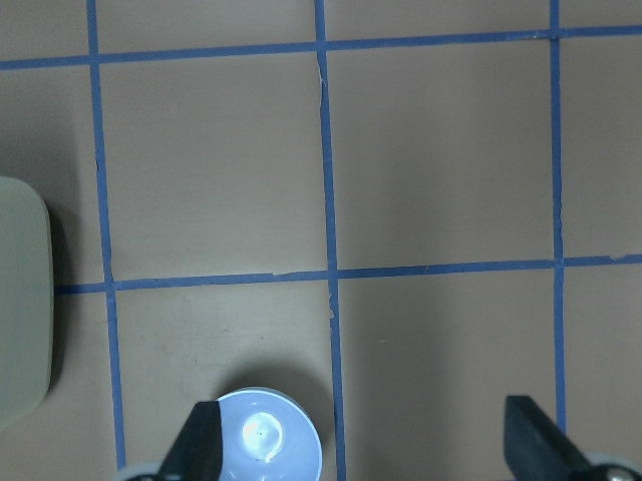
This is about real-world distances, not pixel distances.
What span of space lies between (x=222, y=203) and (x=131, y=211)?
0.097m

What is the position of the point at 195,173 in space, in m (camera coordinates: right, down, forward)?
(-0.142, -0.070, 0.495)

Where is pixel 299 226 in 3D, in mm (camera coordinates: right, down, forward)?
(-32, -14, 498)

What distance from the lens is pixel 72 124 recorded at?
0.491 metres

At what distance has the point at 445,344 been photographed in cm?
50.6

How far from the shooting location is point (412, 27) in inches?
18.82

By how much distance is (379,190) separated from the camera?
0.494m

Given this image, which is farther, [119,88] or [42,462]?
[42,462]

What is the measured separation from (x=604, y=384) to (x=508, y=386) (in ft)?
0.341

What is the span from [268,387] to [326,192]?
0.727 feet

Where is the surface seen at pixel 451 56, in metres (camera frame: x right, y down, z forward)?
(0.125, -0.188, 0.480)

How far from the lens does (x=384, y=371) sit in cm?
51.0

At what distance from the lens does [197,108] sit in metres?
0.489

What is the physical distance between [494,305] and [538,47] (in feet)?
0.887

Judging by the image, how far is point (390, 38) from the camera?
48.0 centimetres

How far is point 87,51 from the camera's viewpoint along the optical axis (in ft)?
1.586

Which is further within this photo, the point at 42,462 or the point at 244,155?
the point at 42,462

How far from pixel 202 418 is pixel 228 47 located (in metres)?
0.437

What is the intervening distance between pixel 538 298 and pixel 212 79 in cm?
41.3

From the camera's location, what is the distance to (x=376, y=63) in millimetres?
482
